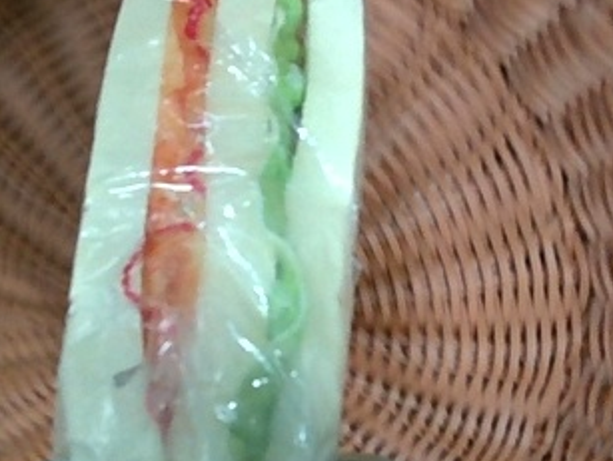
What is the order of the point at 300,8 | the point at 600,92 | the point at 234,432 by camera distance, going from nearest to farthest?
the point at 234,432
the point at 300,8
the point at 600,92

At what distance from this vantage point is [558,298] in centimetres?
22.6

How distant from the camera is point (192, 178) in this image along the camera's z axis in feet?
0.373

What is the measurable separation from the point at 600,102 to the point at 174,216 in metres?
0.124

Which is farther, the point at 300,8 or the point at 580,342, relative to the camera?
the point at 580,342

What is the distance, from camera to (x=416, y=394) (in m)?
0.237

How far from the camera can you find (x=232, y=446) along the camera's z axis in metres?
0.106

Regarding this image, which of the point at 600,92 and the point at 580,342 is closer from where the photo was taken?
the point at 600,92

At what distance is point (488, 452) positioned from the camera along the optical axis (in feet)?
0.785

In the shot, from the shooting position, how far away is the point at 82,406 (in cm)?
10.6

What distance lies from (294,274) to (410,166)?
114 mm

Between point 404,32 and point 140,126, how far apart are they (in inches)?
4.61

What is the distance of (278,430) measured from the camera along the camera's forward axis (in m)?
0.108

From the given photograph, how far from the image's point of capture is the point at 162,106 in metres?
0.117

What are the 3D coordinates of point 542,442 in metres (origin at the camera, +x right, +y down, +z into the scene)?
(0.071, 0.063, 0.236)

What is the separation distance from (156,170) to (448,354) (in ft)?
0.464

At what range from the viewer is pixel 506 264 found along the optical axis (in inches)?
8.84

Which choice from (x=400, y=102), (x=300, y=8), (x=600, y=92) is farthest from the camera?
(x=400, y=102)

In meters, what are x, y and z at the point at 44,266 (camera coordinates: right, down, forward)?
(-0.080, 0.011, 0.239)

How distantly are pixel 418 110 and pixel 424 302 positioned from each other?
57 mm

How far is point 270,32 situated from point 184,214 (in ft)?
0.110

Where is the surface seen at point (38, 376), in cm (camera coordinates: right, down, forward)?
(-8.3, 4.5, 24.8)

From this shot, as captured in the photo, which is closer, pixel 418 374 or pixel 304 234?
pixel 304 234
